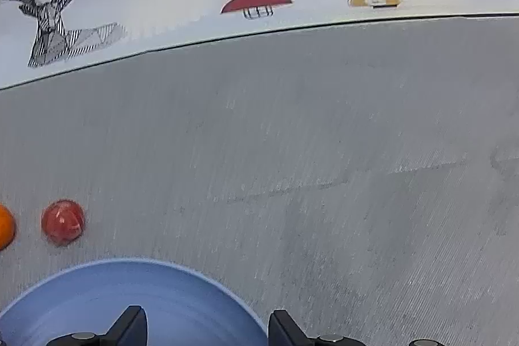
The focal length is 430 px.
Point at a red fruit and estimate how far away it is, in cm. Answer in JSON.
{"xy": [64, 217], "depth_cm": 29.1}
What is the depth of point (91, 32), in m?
0.47
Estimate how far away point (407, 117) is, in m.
0.31
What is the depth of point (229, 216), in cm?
29.1
